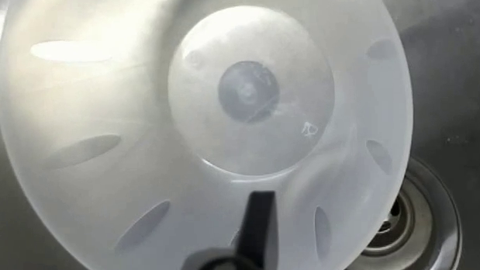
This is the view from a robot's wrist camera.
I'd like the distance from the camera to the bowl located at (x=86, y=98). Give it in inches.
It's 12.1 in away.

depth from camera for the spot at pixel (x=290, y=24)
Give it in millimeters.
Its depth is about 294 mm.

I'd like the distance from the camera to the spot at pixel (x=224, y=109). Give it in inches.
12.5 in or so.

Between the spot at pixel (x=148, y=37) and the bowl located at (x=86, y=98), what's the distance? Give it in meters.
roughly 0.045 m

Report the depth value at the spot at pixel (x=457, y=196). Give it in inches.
12.3 in, roughly.

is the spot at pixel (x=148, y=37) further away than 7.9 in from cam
yep

